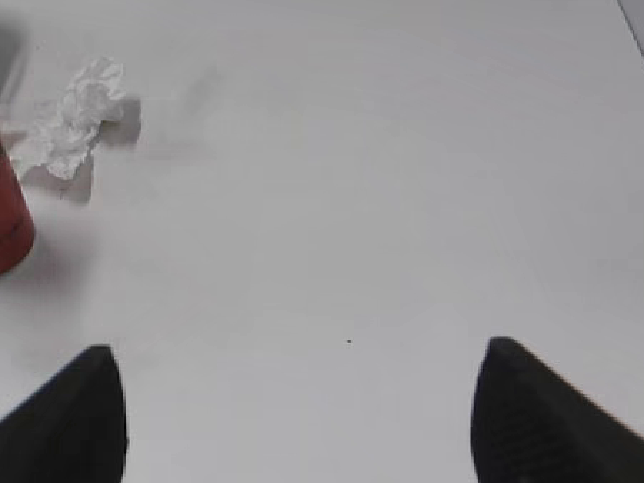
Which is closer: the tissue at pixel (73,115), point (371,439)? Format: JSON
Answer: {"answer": "point (371,439)"}
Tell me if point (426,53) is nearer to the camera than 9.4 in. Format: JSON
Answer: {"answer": false}
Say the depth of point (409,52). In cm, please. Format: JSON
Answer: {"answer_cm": 53.5}
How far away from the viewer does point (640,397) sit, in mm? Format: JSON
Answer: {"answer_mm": 363}
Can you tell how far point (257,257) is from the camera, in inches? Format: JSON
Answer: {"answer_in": 15.7}
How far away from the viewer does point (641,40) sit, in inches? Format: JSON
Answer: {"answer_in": 22.4}
